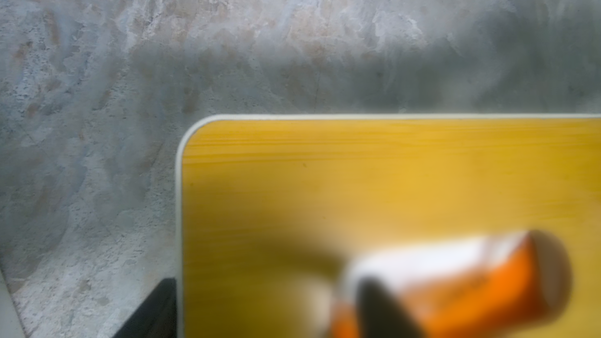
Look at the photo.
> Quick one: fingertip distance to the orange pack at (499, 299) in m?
0.098
